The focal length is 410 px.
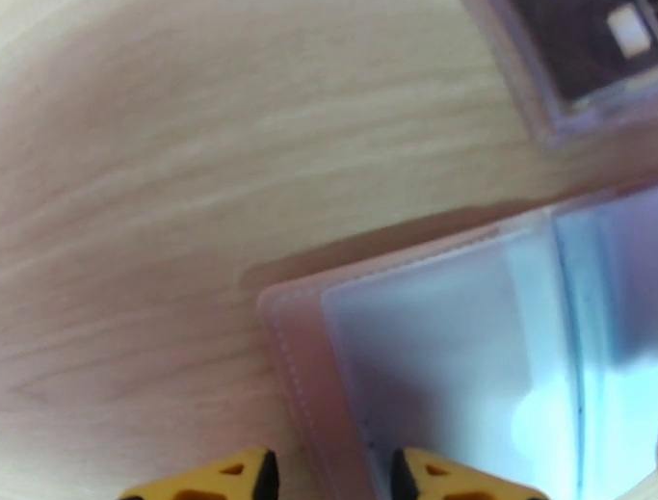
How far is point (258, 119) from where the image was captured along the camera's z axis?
9.6 cm

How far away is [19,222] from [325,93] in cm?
9.9

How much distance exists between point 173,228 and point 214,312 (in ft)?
0.076

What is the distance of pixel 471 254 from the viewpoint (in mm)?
95

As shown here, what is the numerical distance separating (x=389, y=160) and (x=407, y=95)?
0.059 feet

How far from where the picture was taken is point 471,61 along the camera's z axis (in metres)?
0.096

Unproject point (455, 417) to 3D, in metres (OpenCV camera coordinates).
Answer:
(0.033, 0.043, 0.094)

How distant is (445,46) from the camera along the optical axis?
9.6 cm

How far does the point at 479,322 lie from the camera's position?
0.308ft

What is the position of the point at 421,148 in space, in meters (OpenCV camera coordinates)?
(0.023, -0.025, 0.096)

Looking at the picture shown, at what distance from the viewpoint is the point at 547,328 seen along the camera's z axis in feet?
0.306

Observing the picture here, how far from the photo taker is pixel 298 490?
9.7cm

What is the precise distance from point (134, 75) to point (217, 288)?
65 millimetres

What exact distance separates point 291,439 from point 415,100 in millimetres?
92

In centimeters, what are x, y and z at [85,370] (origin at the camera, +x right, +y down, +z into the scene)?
(-7.0, 3.4, 9.6)

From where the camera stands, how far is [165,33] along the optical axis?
96mm

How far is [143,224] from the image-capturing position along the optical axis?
3.78 inches

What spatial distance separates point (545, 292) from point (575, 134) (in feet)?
0.153
